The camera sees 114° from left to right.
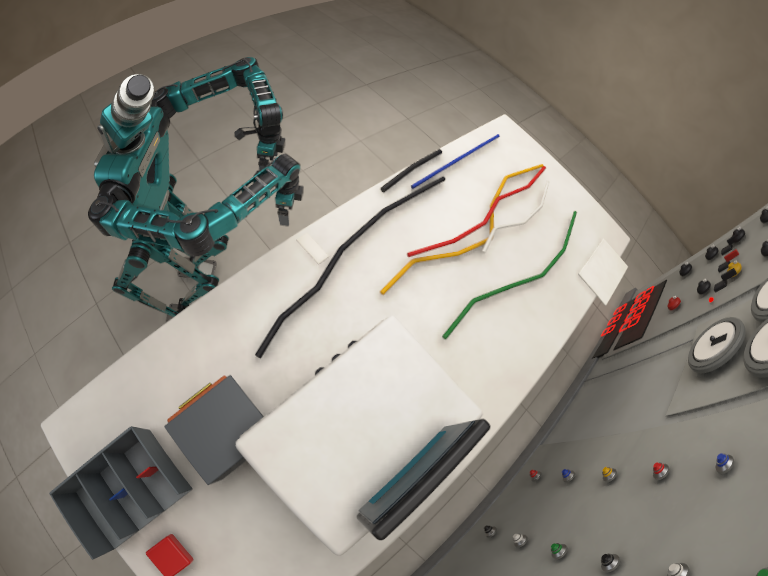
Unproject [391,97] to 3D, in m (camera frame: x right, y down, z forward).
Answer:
(0.061, -1.541, 2.870)

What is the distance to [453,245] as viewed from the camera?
4.642 ft

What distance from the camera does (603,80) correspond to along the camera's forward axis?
9.356 ft

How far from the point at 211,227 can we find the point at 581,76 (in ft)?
12.08

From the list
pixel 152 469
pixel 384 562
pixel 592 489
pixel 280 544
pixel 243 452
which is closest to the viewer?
pixel 243 452

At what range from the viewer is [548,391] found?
212.3 centimetres

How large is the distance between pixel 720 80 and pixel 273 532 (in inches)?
159.06

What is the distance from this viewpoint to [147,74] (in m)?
2.47

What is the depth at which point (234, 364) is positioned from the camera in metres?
1.07

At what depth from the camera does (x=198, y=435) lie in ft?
2.64

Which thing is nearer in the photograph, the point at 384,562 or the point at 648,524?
the point at 648,524

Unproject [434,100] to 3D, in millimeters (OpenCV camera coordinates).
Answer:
(426, -1580, 2980)

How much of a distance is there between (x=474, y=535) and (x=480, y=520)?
10.6cm

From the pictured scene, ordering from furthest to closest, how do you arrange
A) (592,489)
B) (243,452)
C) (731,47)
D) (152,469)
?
(731,47), (592,489), (152,469), (243,452)

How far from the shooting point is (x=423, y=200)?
147.1 cm

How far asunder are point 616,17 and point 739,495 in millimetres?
3574

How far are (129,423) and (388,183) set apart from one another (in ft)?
3.99

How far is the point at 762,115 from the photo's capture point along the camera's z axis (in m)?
1.83

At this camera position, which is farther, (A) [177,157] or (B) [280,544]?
(A) [177,157]

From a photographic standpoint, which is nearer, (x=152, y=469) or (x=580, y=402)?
(x=152, y=469)

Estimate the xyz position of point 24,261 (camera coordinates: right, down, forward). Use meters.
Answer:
(-2.243, -0.165, 1.669)

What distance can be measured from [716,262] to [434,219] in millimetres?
1654

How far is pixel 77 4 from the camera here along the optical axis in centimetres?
218.5
